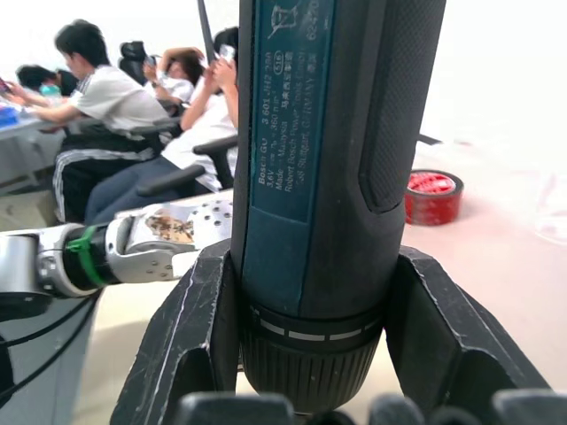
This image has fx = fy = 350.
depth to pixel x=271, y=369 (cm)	8.1
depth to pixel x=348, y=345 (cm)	7.5
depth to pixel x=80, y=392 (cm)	30.9
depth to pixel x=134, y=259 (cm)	30.0
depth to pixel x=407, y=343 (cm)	7.3
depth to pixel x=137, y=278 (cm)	31.3
